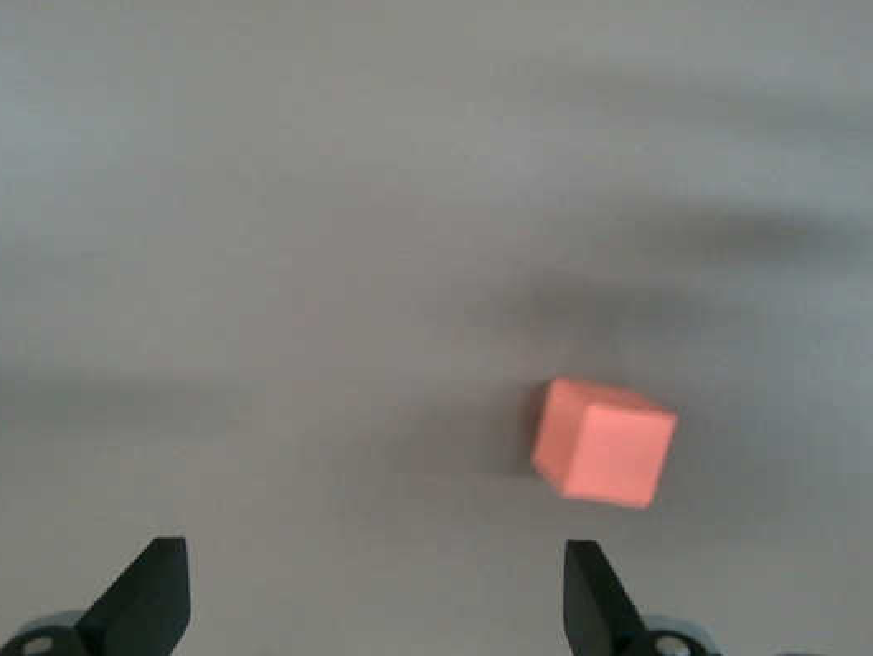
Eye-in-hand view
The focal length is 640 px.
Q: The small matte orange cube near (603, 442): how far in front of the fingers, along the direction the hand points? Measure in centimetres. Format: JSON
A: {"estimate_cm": 22.5}
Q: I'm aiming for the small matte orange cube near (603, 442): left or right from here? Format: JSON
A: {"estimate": "right"}
